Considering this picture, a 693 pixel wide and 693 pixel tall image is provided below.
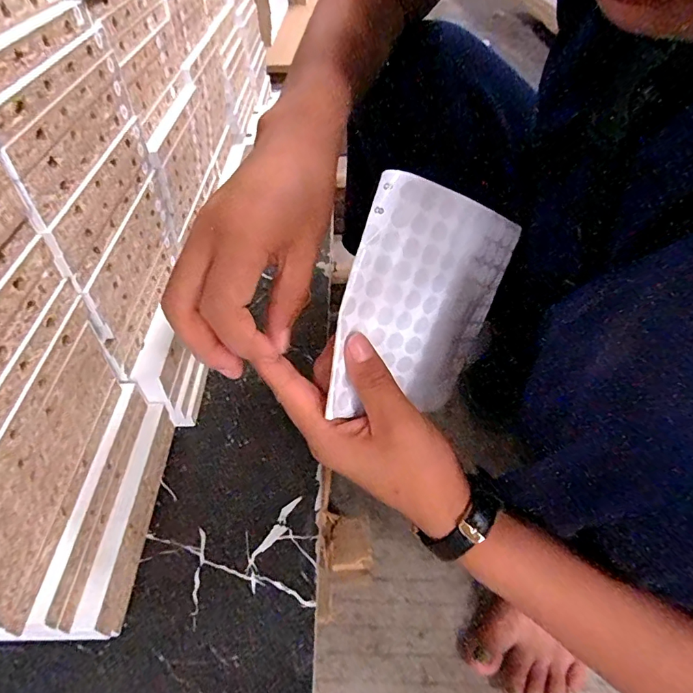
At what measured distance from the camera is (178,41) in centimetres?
48.2

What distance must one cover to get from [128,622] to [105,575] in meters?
0.049

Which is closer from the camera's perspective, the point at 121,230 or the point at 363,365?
the point at 363,365

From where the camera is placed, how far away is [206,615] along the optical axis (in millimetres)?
314

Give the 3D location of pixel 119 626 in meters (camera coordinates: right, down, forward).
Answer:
(-0.152, 0.187, 0.304)

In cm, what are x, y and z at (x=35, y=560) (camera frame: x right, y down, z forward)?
(-17.1, 11.8, 25.0)

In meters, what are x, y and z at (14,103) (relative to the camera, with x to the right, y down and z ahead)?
(-0.166, -0.121, 0.228)

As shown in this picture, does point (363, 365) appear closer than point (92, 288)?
Yes

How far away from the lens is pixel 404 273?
0.229 metres

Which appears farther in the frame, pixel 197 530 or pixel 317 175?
pixel 197 530

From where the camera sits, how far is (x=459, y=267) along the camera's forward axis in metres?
0.241

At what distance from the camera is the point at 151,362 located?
36.8cm

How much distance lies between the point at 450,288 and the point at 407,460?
93 mm

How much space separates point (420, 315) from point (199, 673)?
0.874 feet

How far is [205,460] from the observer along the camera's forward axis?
39.4cm

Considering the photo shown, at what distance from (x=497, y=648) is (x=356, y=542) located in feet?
0.523

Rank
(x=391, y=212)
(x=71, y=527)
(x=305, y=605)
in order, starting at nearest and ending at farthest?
(x=391, y=212), (x=71, y=527), (x=305, y=605)

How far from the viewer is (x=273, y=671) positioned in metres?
0.295

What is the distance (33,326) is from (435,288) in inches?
8.49

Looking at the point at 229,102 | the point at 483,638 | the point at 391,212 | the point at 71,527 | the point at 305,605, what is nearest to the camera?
the point at 391,212

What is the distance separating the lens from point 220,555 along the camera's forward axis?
1.116ft

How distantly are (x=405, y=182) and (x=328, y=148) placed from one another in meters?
0.053

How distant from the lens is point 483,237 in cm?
24.4
